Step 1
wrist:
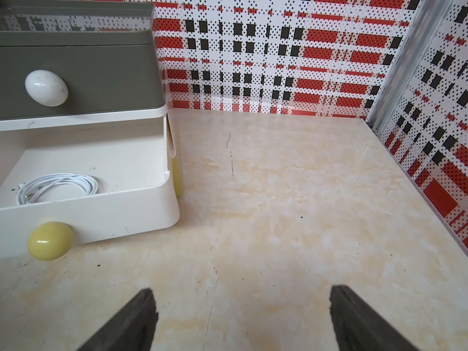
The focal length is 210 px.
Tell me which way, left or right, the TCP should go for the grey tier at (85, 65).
left

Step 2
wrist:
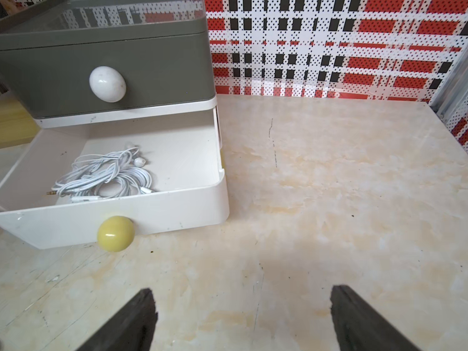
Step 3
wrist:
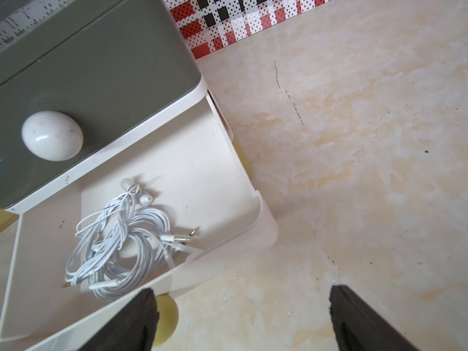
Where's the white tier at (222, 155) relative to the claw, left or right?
left

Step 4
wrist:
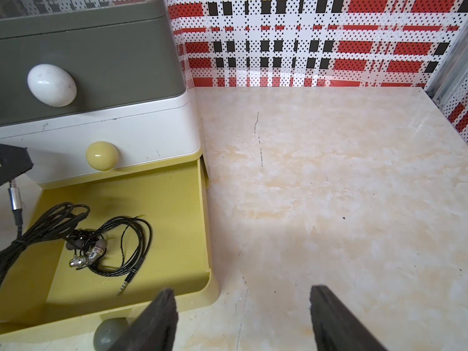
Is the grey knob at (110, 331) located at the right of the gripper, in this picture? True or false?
False.

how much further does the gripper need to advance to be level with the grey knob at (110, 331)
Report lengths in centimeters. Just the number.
4.9

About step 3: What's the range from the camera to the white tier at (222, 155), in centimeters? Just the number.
21.2

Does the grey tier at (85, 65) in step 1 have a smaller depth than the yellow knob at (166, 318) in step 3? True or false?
False.

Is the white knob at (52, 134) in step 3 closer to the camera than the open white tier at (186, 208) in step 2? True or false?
True.

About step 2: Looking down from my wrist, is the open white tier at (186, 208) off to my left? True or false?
True.

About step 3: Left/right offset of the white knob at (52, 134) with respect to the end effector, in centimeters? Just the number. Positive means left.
11.5

